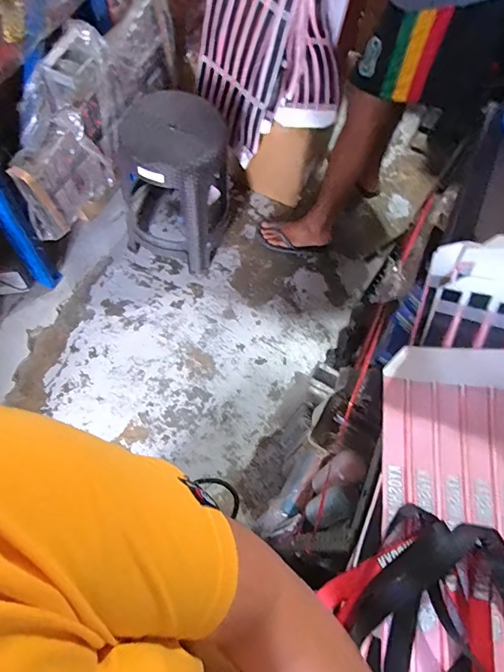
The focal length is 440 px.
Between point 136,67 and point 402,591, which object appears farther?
point 136,67

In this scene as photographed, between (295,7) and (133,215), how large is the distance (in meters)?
0.79

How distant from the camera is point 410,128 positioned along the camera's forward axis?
2077mm

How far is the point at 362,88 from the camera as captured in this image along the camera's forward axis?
132.9cm

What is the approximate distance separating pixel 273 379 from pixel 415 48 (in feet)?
3.19

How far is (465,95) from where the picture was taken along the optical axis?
75.83 inches

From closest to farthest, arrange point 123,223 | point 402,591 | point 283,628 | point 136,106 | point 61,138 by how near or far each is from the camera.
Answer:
point 283,628 → point 402,591 → point 61,138 → point 136,106 → point 123,223

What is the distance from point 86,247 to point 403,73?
111.1cm

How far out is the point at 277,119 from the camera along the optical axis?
148.3 cm

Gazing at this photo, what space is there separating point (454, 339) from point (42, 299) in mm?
1316

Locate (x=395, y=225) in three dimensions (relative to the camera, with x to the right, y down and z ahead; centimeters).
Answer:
(56.8, -43.6, 182.8)

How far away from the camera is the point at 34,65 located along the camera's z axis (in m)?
1.10

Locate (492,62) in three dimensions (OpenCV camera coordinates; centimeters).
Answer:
(91.8, -104.4, 181.8)

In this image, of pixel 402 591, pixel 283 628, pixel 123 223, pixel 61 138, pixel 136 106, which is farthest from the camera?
pixel 123 223

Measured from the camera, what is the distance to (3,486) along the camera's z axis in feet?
0.49

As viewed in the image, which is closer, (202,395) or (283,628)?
(283,628)

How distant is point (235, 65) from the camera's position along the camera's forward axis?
1.41 metres

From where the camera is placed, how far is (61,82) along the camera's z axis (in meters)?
1.14

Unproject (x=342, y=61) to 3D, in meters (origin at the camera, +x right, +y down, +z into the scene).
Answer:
(0.323, -0.988, 1.687)

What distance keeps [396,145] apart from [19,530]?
216.7cm

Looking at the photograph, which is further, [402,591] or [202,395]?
[202,395]

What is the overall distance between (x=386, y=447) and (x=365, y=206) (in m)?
1.49

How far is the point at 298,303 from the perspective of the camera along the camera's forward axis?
1.60 m
